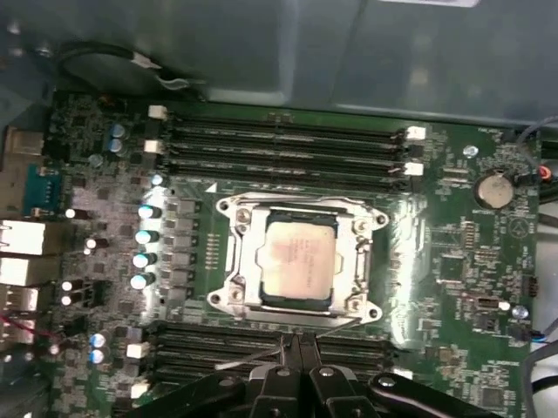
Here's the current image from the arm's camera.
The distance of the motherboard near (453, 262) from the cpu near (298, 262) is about 94 mm.
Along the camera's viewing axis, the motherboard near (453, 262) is 207 mm out.
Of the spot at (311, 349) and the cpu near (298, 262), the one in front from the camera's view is the spot at (311, 349).
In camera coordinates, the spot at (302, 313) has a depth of 201 mm.
